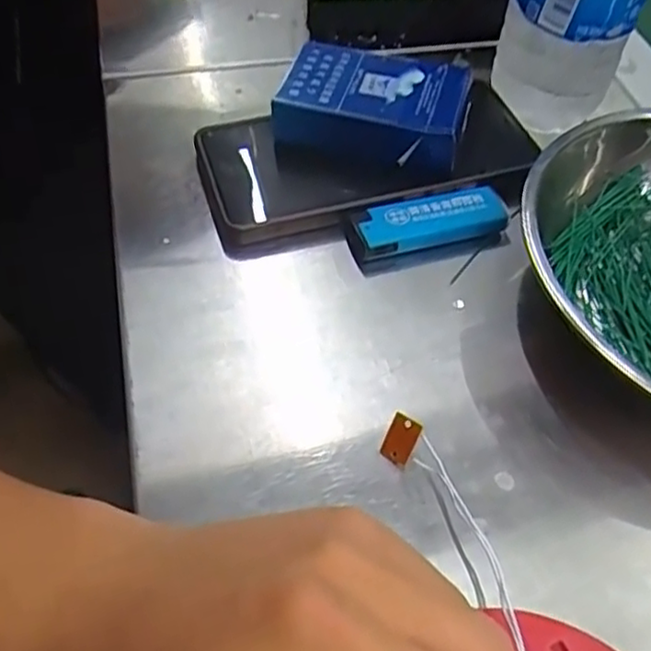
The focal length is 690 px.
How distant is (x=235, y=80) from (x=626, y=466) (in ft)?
0.978

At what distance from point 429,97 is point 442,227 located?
7.0 cm

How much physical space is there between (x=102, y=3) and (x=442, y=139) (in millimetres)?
352

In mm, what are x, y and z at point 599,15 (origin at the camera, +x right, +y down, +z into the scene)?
(128, -144, 322)

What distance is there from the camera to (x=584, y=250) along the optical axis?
317mm

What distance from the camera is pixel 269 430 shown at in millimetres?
268

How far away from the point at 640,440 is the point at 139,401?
227mm

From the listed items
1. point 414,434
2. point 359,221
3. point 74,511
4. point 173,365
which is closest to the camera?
point 74,511

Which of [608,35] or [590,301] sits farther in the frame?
[608,35]

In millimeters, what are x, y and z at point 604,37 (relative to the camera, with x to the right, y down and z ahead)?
(133, -138, 331)

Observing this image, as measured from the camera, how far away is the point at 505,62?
1.215 feet

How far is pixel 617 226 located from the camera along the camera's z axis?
12.97 inches

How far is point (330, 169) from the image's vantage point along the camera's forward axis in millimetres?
354

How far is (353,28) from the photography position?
42.9 cm

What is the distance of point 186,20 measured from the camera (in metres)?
0.586

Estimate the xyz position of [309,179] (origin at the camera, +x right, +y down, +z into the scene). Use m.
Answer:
(-0.008, -0.076, 0.362)

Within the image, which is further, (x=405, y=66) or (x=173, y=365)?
(x=405, y=66)

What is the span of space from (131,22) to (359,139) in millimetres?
335

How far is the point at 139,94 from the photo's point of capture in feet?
1.314

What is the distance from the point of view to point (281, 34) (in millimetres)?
449

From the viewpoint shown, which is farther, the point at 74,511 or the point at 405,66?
the point at 405,66

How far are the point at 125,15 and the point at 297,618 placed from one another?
0.546 m

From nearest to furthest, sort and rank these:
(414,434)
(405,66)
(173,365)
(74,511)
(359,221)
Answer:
(74,511), (414,434), (173,365), (359,221), (405,66)
